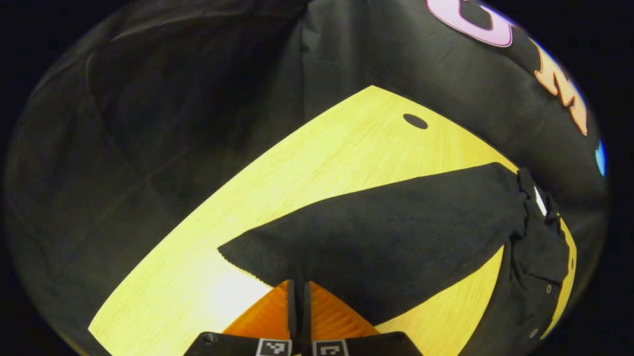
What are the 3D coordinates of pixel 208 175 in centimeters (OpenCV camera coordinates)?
(-30.4, -1.5, 51.4)

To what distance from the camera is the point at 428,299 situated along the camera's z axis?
127mm

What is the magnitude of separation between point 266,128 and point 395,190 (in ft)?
1.83

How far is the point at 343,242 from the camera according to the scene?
0.16 m

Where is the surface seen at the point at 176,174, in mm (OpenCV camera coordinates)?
(-338, -19, 408)

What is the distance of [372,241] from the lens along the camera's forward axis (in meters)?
0.16

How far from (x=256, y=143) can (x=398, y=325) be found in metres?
0.66

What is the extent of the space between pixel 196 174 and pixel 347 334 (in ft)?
1.75

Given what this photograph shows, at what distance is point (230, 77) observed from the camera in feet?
1.33

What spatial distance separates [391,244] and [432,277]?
0.06 metres

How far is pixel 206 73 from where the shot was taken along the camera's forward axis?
0.34 meters

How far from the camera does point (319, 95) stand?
2.345 ft

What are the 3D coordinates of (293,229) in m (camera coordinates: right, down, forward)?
(-0.019, 0.049, 0.164)

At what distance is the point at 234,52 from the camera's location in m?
0.36

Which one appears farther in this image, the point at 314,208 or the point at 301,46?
the point at 301,46

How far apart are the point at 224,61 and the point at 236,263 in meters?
0.47

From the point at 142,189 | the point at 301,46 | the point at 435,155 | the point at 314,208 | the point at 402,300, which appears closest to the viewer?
the point at 402,300

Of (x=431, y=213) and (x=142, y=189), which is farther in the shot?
(x=142, y=189)

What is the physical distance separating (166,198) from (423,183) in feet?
1.75

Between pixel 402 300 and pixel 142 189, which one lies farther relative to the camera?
pixel 142 189

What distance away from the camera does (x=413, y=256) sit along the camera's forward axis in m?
0.16

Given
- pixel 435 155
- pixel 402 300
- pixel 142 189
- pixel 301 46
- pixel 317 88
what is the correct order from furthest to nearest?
pixel 317 88 → pixel 301 46 → pixel 142 189 → pixel 435 155 → pixel 402 300

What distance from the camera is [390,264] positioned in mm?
149
